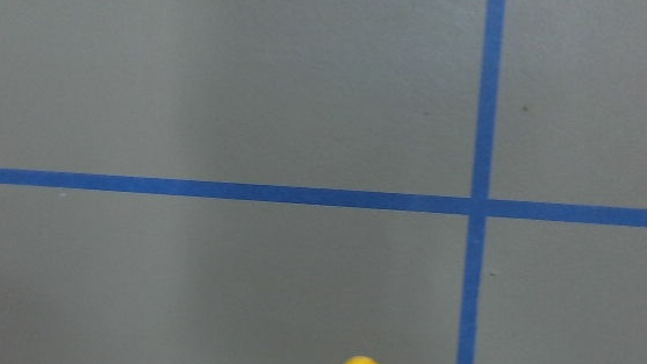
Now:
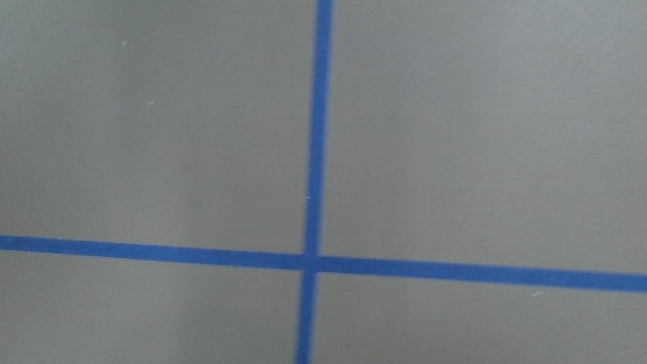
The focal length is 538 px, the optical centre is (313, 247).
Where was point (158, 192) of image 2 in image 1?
out of view
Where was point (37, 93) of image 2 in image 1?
out of view
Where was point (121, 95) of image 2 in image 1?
out of view
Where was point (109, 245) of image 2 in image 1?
out of view
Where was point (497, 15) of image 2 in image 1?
out of view
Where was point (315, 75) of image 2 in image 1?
out of view
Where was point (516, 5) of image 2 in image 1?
out of view
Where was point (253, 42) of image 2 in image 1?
out of view
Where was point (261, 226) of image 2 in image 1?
out of view
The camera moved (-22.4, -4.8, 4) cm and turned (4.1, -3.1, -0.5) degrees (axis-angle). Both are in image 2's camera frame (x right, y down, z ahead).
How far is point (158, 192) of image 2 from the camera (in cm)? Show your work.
In image 1: out of view, so can't triangulate
Depth ≈ 35.2 cm
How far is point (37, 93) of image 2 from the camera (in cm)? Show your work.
In image 1: out of view, so can't triangulate
Depth ≈ 36.4 cm
